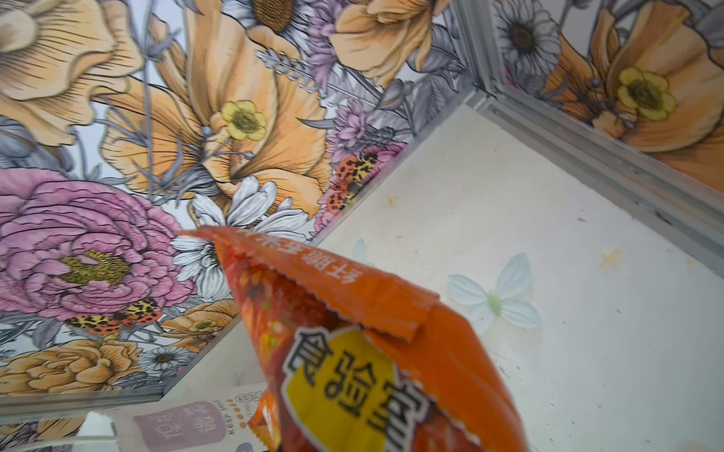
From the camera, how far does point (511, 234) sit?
34.2 centimetres

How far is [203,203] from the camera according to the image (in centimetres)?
44.6

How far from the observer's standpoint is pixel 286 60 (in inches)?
13.83

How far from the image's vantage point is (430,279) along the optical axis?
390 mm

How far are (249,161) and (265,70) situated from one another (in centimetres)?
13.4

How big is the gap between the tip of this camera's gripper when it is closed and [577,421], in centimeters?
29.9

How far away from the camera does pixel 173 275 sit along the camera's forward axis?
20.72 inches

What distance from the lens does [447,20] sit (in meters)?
0.397

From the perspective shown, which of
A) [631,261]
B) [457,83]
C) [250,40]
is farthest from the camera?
[457,83]

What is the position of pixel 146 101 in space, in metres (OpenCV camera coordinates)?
(-0.268, -0.168, 0.327)

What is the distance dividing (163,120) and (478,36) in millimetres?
491

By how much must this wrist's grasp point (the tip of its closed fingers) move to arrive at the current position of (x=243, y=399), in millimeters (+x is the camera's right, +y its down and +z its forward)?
(-160, 165, 270)

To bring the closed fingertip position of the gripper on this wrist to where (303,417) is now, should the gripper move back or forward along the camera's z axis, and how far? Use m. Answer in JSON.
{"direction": "back", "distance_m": 0.035}

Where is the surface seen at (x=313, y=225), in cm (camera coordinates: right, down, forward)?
(-9.7, -2.9, 58.5)

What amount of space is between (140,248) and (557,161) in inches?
26.78

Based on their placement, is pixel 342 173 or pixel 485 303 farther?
pixel 342 173

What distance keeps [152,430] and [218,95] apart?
0.382 m

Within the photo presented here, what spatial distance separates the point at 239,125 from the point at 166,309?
455 millimetres

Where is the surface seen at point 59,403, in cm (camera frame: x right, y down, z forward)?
(-76.0, 39.1, 64.6)

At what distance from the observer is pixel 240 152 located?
0.411 meters

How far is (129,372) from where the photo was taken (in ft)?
2.294

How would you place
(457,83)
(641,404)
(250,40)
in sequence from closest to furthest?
1. (641,404)
2. (250,40)
3. (457,83)

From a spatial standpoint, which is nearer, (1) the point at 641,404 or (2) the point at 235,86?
(1) the point at 641,404

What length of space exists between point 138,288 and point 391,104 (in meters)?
0.605

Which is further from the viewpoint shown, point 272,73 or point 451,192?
point 451,192

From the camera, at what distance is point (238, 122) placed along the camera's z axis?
14.99 inches

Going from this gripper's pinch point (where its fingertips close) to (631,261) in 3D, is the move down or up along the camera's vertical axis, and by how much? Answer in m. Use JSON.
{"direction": "up", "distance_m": 0.029}
